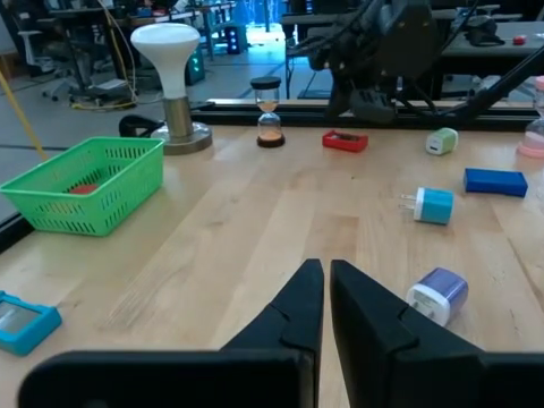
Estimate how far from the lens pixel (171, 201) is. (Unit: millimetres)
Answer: ~445 mm
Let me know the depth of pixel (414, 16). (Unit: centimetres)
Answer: ~34.9 cm
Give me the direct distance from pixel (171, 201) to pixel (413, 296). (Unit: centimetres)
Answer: ~29.9 cm
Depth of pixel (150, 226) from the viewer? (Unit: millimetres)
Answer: ~400 mm
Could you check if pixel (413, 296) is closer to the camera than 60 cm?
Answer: yes
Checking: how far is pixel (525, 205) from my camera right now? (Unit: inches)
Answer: ~14.8 in
